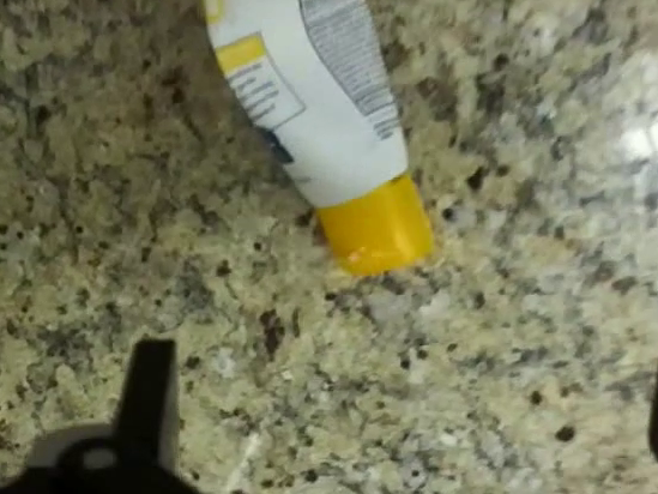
Prompt: What distance separates the surface at [638, 85] from the camera?
Response: 29.5 centimeters

Prompt: Need depth of the surface at [106, 12] from the camera.
Response: 31.7 centimeters

Prompt: What's the z-distance of the surface at [127, 247] from the camera?
Response: 34.2 centimeters

Prompt: Distance of the surface at [248, 132] from the lens?
Response: 32.1 centimeters

Prompt: How distant is the surface at [607, 67] from the surface at [127, 247]?
Response: 18.5 centimeters

